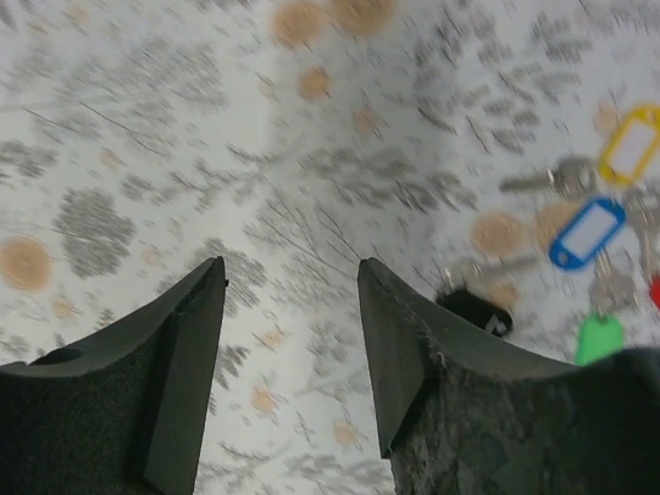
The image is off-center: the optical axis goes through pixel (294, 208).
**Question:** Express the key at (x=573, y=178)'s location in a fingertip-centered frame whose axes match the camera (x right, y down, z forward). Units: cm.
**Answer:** 16.4, -3.6, 12.8

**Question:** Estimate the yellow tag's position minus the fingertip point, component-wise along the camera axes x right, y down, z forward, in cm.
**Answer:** 19.6, -5.6, 12.1

